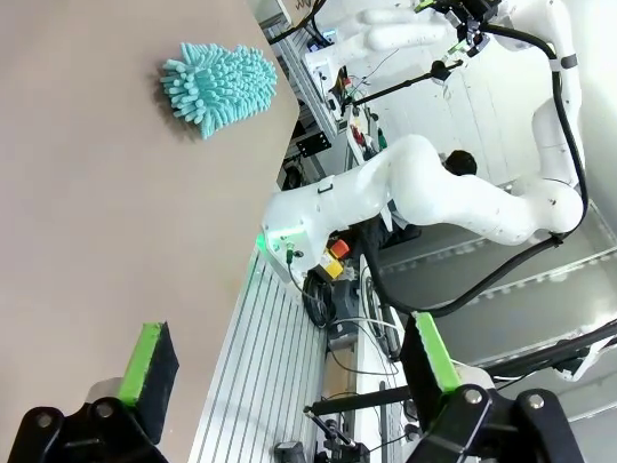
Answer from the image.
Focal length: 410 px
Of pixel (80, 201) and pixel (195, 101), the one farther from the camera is pixel (195, 101).
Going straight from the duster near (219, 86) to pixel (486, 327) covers one hundred seventeen inches.
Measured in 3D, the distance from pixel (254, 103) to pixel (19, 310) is eighteen inches.
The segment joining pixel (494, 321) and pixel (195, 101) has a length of one hundred nineteen inches.
